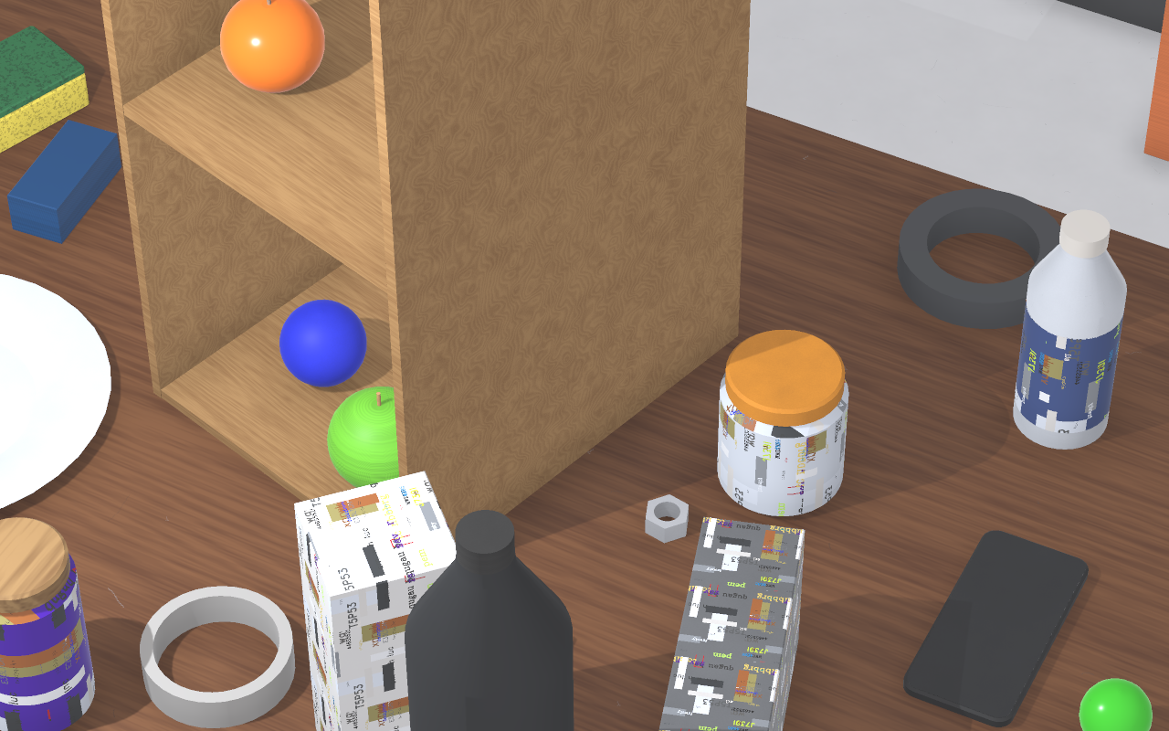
Query: What's the camera's distance to the box at <64, 181>?
Result: about 2.33 m
Query: Could you estimate how far the phone at <995, 629> is from the camera?
Result: about 2.07 m
Query: The nut at <669, 510> is how far from the camera?
Result: about 2.15 m
Query: In this picture, how far from the camera is point <454, 519>?
Result: about 2.11 m
Query: what is distance of point <348, 90> to the camera
Result: about 2.06 m
Query: What's the camera's distance to point <354, 15>?
Result: about 2.11 m
